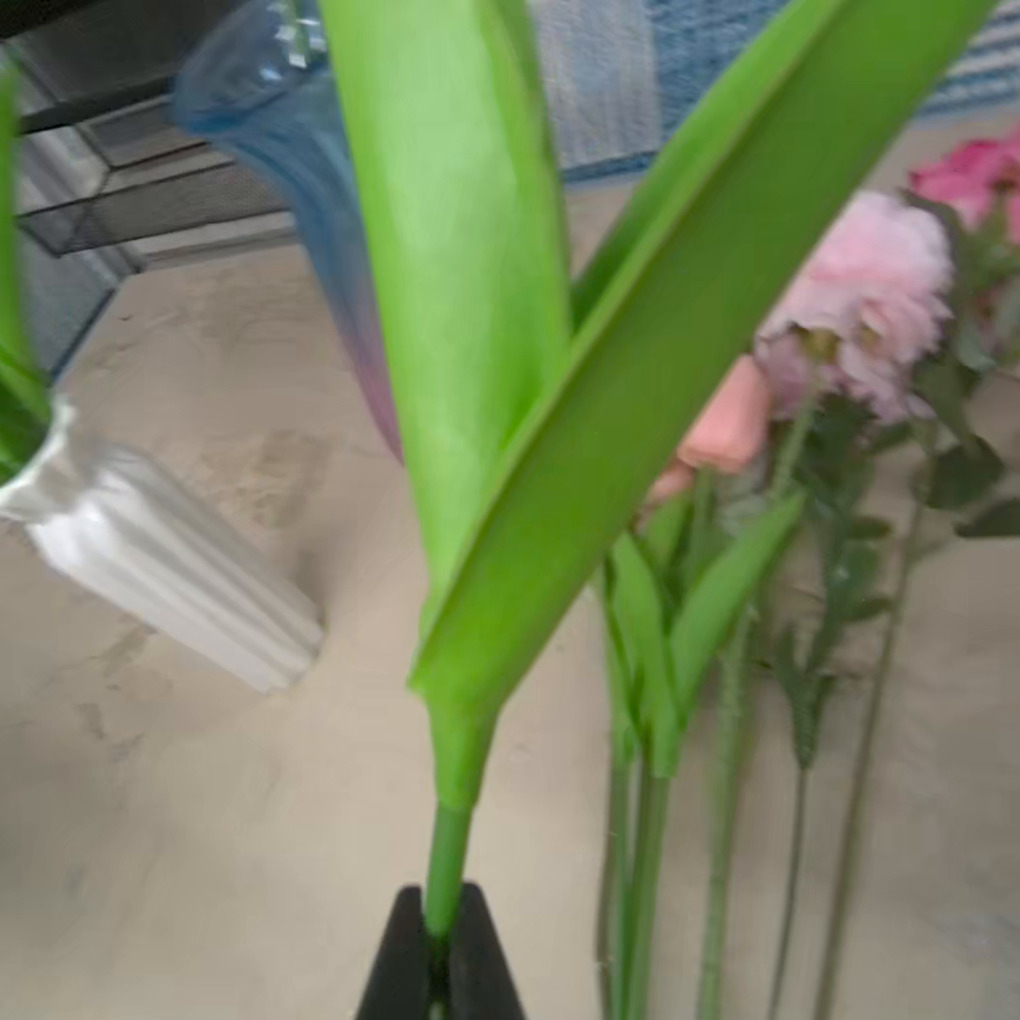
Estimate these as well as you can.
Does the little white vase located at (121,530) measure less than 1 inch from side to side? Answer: no
